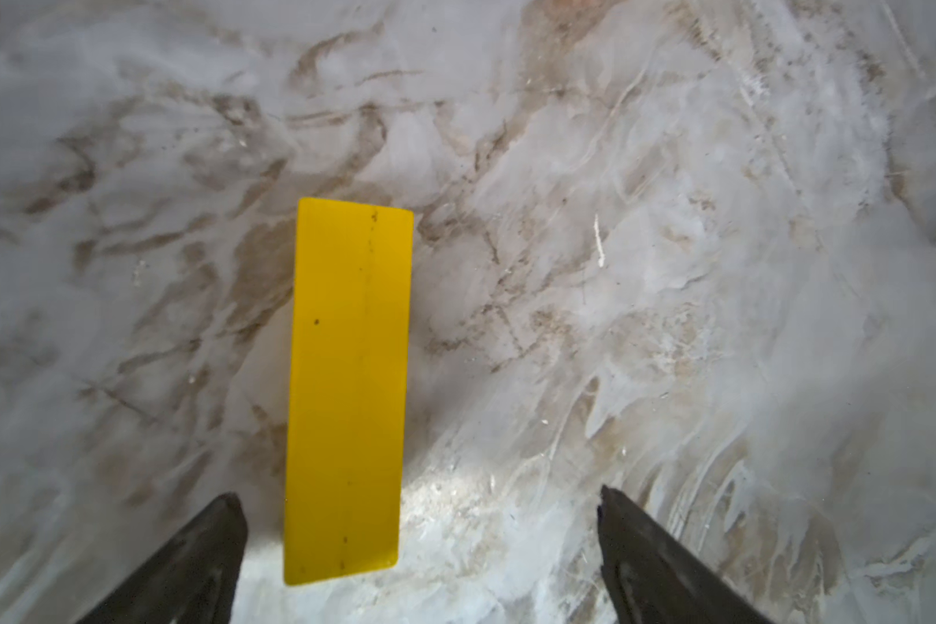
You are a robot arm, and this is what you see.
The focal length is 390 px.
the long yellow block at column 346, row 386 offset above or below gripper aim (wrist camera) (cm; count up as positive) = +2.4
the long yellow block at column 346, row 386 depth along approach from the fingertips (cm) = 1.5
required lateral move for the long yellow block at column 346, row 386 = left
